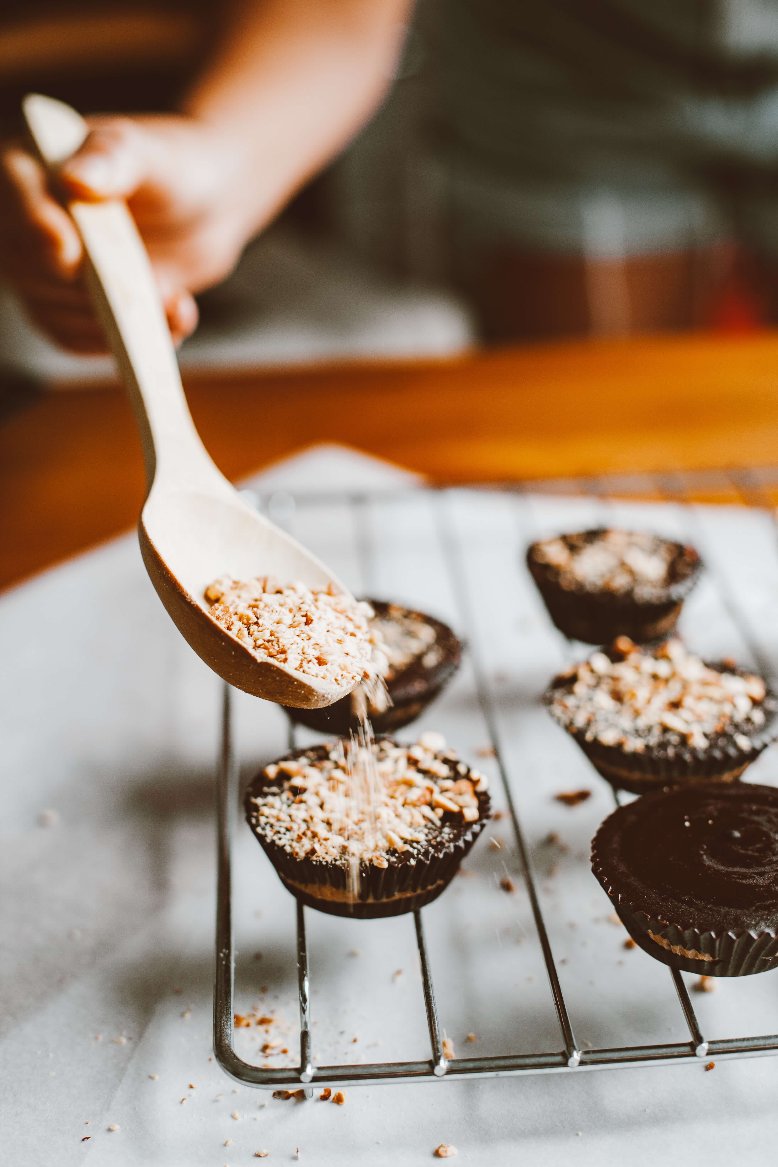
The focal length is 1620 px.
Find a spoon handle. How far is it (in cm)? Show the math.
Location: (127, 307)
Endpoints: (47, 97), (190, 482)
Size in pixels = √((190 - 47)² + (482 - 97)²) = 411 px
Physical size ≈ 12.5 cm
Distance = focal length × physical size / size in pixels = 1620 × 12.5 / 411 = 49.3 cm
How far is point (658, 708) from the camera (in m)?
0.526
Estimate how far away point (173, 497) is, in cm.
46.7
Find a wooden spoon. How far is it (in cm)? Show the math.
Location: (173, 448)
Endpoints: (37, 94), (275, 700)
Size in pixels = √((275 - 37)² + (700 - 94)²) = 651 px
Physical size ≈ 19.2 cm
Distance = focal length × physical size / size in pixels = 1620 × 19.2 / 651 = 47.8 cm
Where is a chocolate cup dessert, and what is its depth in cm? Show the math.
Location: (369, 865)
Endpoints: (254, 832), (488, 818)
Size in pixels = √((488 - 254)² + (832 - 818)²) = 234 px
Physical size ≈ 6.7 cm
Distance = focal length × physical size / size in pixels = 1620 × 6.7 / 234 = 46.4 cm
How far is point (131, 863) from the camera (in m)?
0.507
